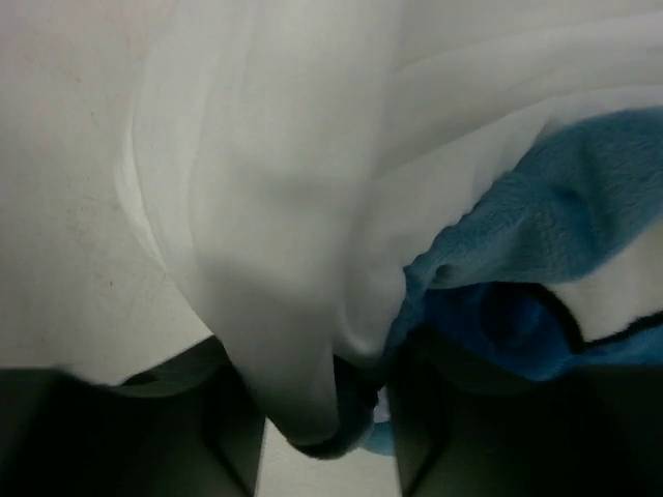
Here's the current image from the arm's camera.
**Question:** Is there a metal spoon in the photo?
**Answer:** No, there is no spoon in view.

**Question:** Between point column 524, row 299 and the spot at pixel column 456, row 176, which is nearer the lens? Reply in plain English.
**Answer:** In this photo, of the spot at pixel column 456, row 176 and point column 524, row 299, the one closer to the camera is the spot at pixel column 456, row 176.

**Question:** Do you think point column 647, row 124 or point column 200, row 418 is closer to the camera? Reply in plain English.
**Answer:** In the comparison between point column 647, row 124 and point column 200, row 418, the closer to the camera is point column 200, row 418.

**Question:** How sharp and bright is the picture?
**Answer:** The picture is rather dim and blurry, with the gripper fingers looking very dark.

**Question:** I'd like to know the distance between the spot at pixel column 456, row 176 and point column 647, row 124. Measure in meters. Round it. Reply in plain English.
**Answer:** The Euclidean distance from the spot at pixel column 456, row 176 to point column 647, row 124 measures 0.06 m.

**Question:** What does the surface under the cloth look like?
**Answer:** It is a plain, pale surface with a few faint marks on it.

